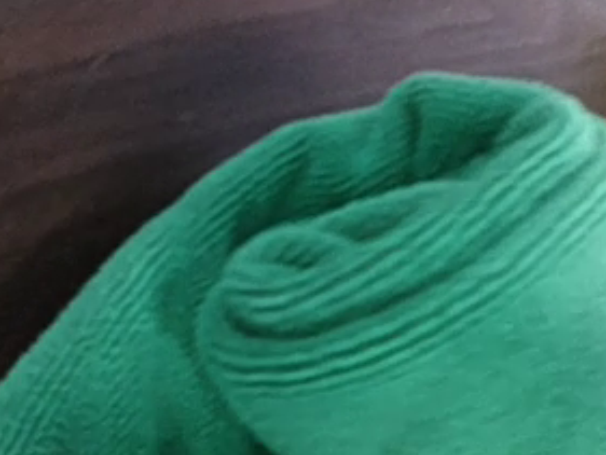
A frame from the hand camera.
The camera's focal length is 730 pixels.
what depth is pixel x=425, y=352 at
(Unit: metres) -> 0.091 m
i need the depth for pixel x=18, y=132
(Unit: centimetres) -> 10.7 cm
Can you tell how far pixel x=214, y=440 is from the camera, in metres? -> 0.106 m
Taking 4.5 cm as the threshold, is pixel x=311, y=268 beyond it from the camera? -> Yes
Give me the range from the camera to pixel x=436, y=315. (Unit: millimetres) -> 90 mm
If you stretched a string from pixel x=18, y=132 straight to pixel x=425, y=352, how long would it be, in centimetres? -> 7.0 cm
